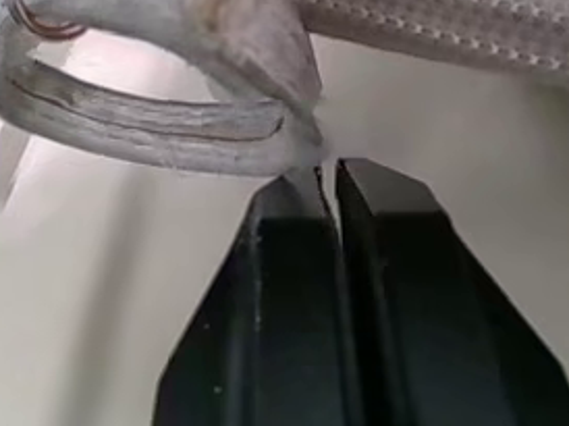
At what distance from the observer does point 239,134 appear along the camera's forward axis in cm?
8.3

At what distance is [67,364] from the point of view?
161 millimetres

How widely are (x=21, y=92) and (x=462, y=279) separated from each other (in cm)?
5.5

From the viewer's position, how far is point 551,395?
6.5 cm

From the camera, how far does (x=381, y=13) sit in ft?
0.245

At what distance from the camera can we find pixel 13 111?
88mm

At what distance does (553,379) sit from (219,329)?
0.027 m

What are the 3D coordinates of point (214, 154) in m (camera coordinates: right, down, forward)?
(-0.007, -0.006, 0.088)

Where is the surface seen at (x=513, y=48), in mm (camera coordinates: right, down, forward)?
(20, -15, 72)

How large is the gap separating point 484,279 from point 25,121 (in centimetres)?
5.2

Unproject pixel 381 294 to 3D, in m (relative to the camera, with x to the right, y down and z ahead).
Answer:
(0.008, 0.007, 0.069)

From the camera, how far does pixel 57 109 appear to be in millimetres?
90

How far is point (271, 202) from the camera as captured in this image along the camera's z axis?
2.90 inches

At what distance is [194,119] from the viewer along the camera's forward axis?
0.284 ft

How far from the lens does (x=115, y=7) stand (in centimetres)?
7.2
